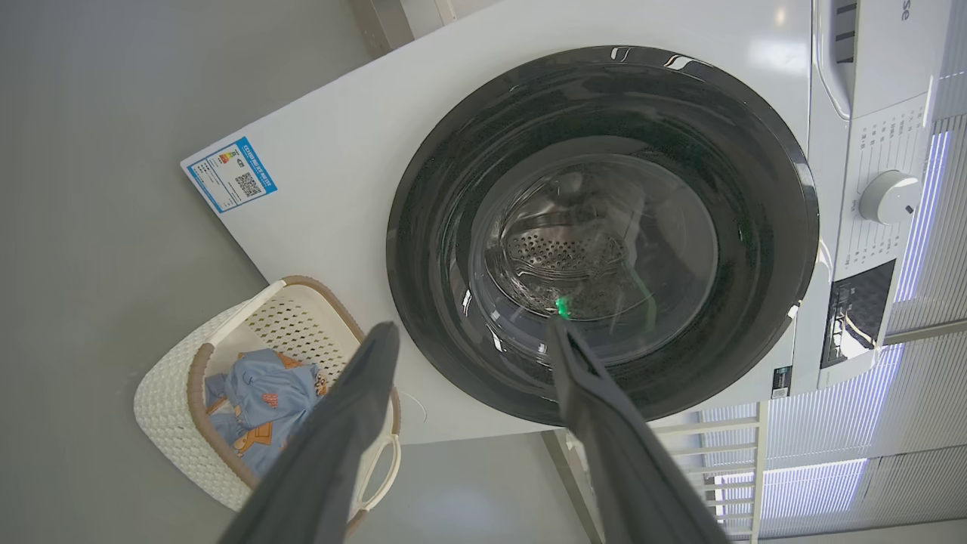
### If someone slid the basket at (293, 319) over to the washing machine at (622, 165), would it travel up or down in the frame?
up

### Measured against the basket at (293, 319), does the washing machine at (622, 165) sit left or right in the frame?
right

### where is the blue label sticker at (230, 174) relative to the basket at (293, 319) in camera left/right, up/down, forward/back terms? Answer in cm.
4.8 centimetres left, 17.9 centimetres up, 5.8 centimetres back

### Looking at the gripper camera image, is the blue label sticker wider than 2.7 centimetres? (Y/N)
Y

